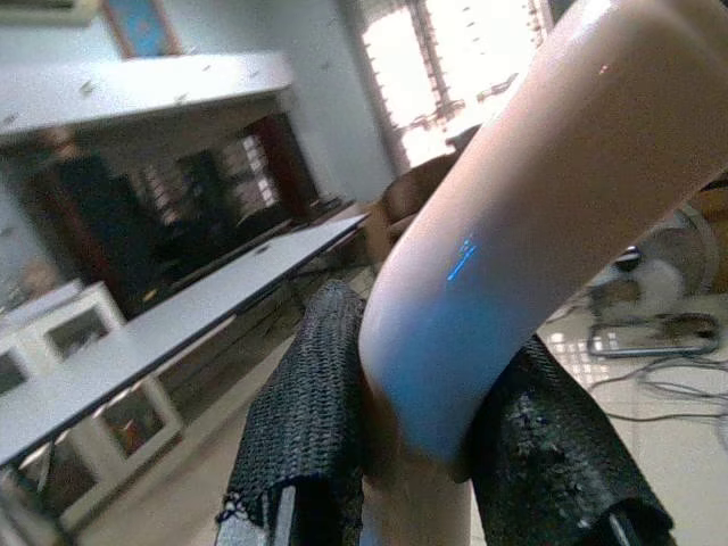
[request] Depth estimate for the spot at pixel (427, 297), please.
[1] 5.5 inches
[2] 3.6 inches
[3] 2.4 inches
[4] 8.5 inches
[reply] [3] 2.4 inches
[request] How far is the spot at pixel (356, 345) located from the spot at pixel (536, 312)?
[1] 0.4 inches
[2] 0.6 inches
[3] 1.0 inches
[reply] [3] 1.0 inches
[request] The spot at pixel (494, 461) and the spot at pixel (89, 404): which one is nearer to the camera?
[1] the spot at pixel (494, 461)
[2] the spot at pixel (89, 404)
[reply] [1] the spot at pixel (494, 461)
[request] What's the as-the-crow-flies distance from the spot at pixel (637, 218) to the spot at pixel (494, 461)?
[1] 1.5 inches
[2] 4.7 inches
[3] 2.7 inches
[4] 8.3 inches
[reply] [1] 1.5 inches
[request] What is the depth value of the spot at pixel (637, 218)?
[1] 21.0 inches
[2] 5.1 inches
[3] 10.3 inches
[4] 2.5 inches
[reply] [4] 2.5 inches
[request] How far does the spot at pixel (356, 345) lie from the point of view of this shot?
[1] 11.3 inches
[2] 1.3 inches
[3] 5.5 inches
[4] 2.7 inches
[reply] [4] 2.7 inches
